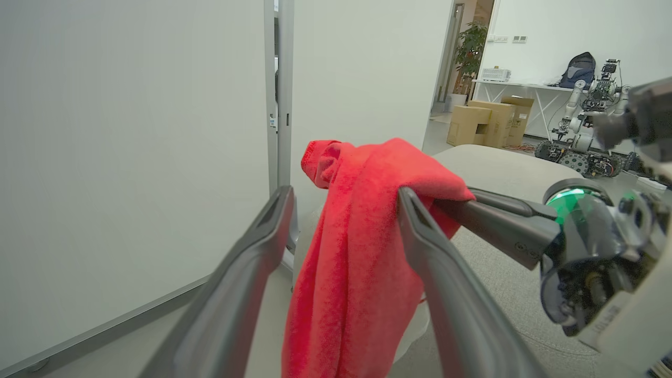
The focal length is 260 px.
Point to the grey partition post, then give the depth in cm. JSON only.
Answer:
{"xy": [285, 91], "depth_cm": 71.6}

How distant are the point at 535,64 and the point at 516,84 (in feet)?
0.888

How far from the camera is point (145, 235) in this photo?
55.2 cm

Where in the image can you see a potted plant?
[472, 44]

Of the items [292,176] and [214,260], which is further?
[292,176]

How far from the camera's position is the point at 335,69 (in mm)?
821

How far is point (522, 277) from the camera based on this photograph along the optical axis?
38.0 centimetres

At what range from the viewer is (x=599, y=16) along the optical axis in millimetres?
2400

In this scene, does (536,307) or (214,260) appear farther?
(214,260)

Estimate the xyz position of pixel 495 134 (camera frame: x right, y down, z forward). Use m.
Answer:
(1.605, -0.473, 2.569)

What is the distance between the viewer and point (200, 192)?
619mm

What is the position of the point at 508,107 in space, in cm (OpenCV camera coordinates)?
(166.4, -70.6, 244.0)

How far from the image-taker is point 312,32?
2.338 feet

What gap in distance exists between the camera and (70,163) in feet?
1.389

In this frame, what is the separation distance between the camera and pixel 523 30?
289.8cm

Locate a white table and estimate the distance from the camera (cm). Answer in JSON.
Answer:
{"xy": [517, 85], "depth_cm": 305.2}

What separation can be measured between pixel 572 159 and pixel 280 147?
2.501 metres

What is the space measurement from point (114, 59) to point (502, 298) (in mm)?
728

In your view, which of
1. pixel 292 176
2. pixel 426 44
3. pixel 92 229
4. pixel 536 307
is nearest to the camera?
pixel 536 307

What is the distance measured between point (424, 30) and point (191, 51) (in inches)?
39.45
